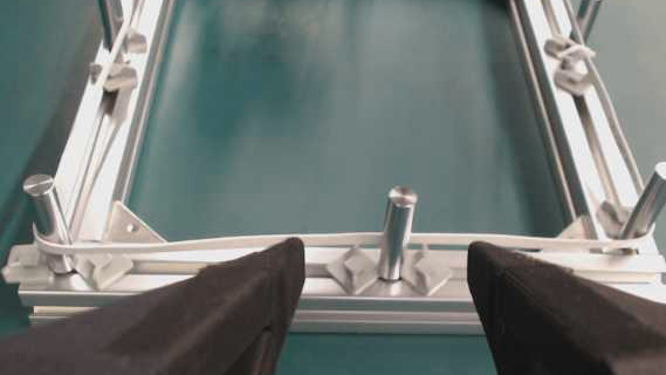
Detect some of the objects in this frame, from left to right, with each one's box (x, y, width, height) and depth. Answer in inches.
metal rod: [23, 175, 50, 98]; 12.2 in
white elastic band: [35, 231, 615, 24]; 14.0 in
white elastic band: [95, 13, 37, 80]; 16.7 in
metal rod: [378, 186, 40, 95]; 12.2 in

